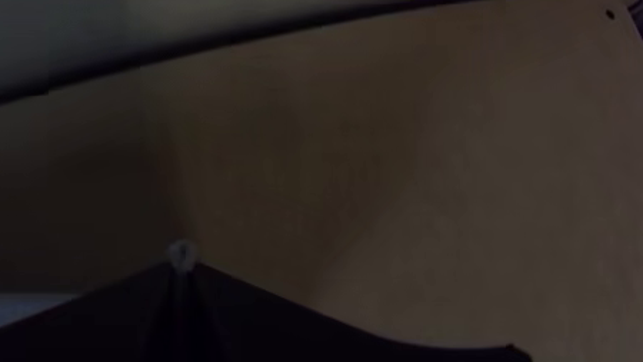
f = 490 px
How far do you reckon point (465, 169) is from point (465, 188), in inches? 0.3in.
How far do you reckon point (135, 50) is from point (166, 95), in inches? 1.2in.
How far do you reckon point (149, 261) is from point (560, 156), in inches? 7.6in.
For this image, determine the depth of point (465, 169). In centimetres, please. 20.9cm.
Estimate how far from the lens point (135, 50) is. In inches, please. 8.1in.
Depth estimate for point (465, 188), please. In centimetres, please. 20.7cm.
